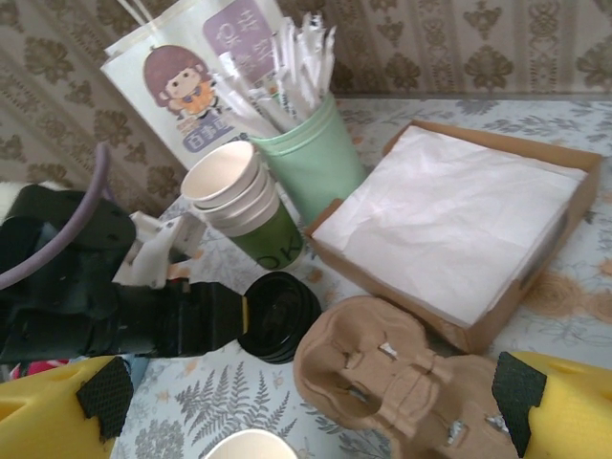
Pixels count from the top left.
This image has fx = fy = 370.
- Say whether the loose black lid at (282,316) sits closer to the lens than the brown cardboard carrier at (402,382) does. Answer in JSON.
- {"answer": false}
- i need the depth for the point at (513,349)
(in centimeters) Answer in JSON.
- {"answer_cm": 30.7}
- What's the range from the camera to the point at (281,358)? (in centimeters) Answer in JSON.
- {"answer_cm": 36.3}
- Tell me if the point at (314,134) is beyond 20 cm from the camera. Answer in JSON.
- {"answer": true}
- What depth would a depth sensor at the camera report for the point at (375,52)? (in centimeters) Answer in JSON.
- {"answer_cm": 62.9}
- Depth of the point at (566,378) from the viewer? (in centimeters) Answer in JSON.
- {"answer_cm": 7.4}
